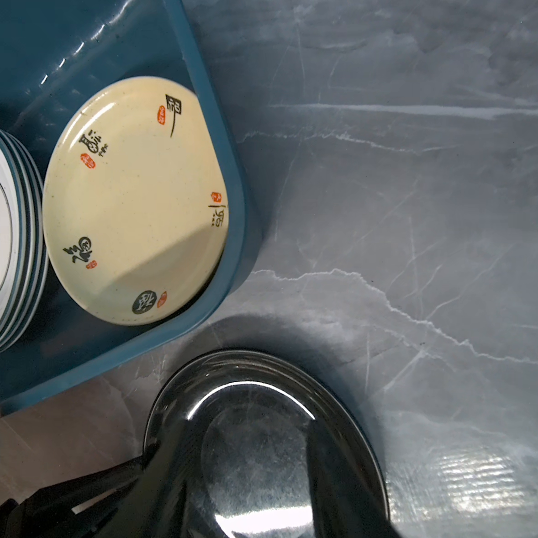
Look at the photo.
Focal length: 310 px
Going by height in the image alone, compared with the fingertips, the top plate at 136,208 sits higher.
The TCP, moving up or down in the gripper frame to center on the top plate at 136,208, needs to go 2 centimetres up.
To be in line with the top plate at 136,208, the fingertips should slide 8 centimetres to the left.
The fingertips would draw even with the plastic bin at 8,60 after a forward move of 22 centimetres.
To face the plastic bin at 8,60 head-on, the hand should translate 19 centimetres to the left and 11 centimetres up.
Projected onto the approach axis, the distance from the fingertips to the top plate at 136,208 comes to 15 centimetres.
